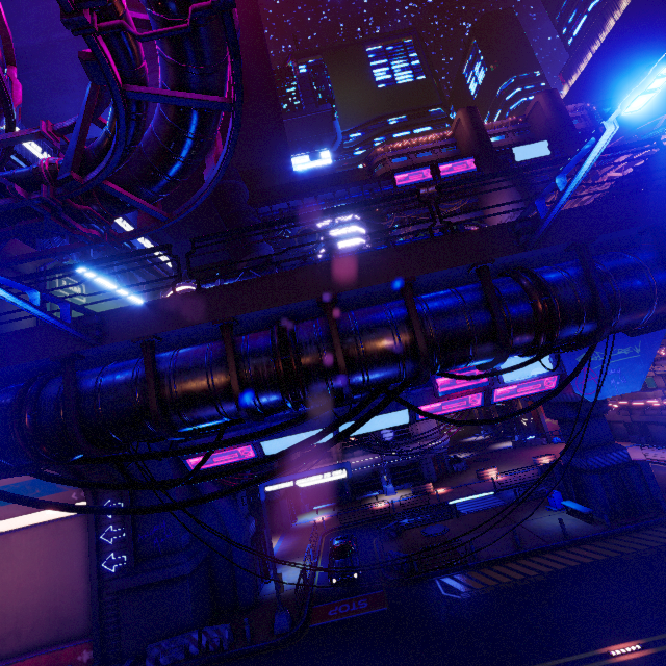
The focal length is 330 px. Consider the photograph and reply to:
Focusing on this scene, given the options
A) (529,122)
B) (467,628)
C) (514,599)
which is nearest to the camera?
(467,628)

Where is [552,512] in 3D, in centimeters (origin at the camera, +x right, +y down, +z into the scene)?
(1566, 1284, 2381)

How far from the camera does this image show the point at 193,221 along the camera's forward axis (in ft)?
151

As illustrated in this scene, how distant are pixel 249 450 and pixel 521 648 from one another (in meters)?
15.8

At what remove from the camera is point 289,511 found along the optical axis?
35.6 meters

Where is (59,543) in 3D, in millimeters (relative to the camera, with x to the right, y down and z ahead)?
(-16137, 12449, 19672)

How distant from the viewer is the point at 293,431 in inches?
822

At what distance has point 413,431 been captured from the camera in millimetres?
40188

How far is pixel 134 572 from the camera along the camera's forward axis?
18.5m

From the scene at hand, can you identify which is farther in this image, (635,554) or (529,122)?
(529,122)

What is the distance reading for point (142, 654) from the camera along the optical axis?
17.5m

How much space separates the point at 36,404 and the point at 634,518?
97.0ft

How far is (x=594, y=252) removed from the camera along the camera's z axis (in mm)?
7480

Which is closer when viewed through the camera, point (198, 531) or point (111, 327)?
point (111, 327)

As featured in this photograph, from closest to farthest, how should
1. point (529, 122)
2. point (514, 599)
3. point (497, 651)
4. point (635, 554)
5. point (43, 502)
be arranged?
point (43, 502), point (497, 651), point (514, 599), point (635, 554), point (529, 122)

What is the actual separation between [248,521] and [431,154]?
6910cm

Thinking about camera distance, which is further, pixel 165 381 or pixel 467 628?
pixel 467 628

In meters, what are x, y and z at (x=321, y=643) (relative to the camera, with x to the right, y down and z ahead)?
(-0.57, 14.76, 15.83)

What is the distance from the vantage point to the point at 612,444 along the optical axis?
892 inches

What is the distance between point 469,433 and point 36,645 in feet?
228

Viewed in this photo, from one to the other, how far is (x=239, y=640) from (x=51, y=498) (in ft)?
44.5

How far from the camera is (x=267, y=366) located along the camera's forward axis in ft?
20.5

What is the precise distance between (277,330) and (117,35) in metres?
5.69
